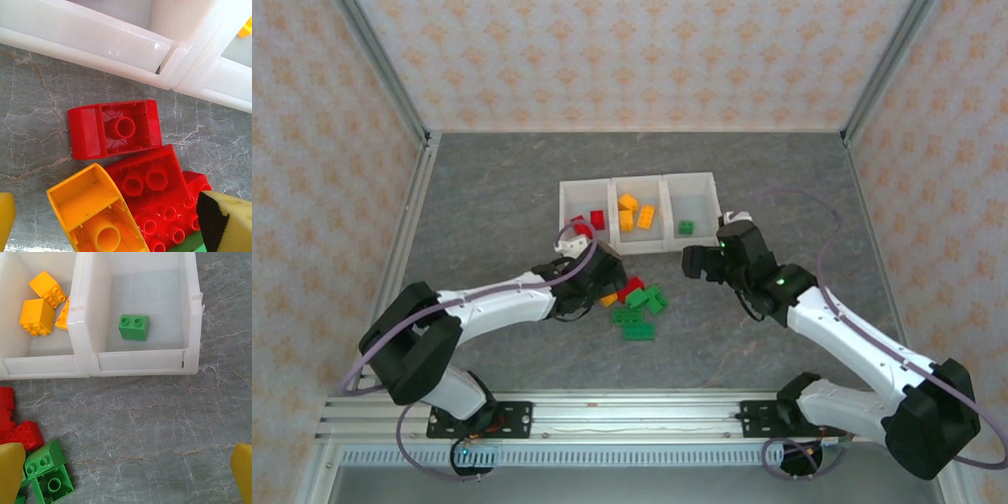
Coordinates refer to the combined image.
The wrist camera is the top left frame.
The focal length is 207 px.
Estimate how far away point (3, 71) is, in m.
0.13
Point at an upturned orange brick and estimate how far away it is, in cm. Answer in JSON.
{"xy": [93, 210], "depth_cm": 9.8}
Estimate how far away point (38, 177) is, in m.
0.13
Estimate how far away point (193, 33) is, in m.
0.11
